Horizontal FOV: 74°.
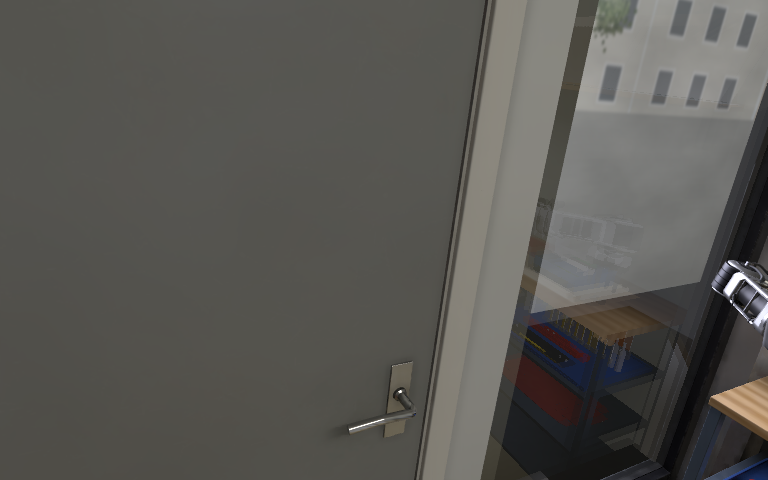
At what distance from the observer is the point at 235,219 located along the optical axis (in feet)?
2.085

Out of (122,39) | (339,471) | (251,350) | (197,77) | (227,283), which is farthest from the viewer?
(339,471)

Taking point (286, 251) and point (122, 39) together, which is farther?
point (286, 251)

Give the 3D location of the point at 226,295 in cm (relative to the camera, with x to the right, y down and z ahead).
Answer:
(-20.7, 7.3, 66.6)

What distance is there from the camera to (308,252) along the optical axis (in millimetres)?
698

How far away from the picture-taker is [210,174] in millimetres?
602

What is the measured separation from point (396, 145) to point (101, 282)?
16.01 inches

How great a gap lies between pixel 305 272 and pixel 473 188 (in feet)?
0.931

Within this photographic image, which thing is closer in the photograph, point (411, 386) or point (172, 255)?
point (172, 255)

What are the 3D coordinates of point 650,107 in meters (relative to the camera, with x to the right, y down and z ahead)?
(1.847, -0.918, 3.508)

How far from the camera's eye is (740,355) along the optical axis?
1.535 m

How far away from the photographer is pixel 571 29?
30.20 inches

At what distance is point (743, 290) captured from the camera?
1121 mm

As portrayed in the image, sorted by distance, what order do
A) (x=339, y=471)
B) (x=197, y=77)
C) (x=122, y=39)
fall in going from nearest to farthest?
1. (x=122, y=39)
2. (x=197, y=77)
3. (x=339, y=471)

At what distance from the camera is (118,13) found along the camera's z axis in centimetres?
50.7

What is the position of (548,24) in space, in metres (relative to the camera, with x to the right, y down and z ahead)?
(0.242, -0.317, 0.745)

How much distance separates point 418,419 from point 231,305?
433 mm

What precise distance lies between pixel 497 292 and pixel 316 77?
0.491m

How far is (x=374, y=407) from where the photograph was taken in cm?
85.9

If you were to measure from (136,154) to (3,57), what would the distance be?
14.2cm

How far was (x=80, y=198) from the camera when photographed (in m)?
0.549

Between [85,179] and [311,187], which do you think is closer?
[85,179]

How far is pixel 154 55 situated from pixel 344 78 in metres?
0.218
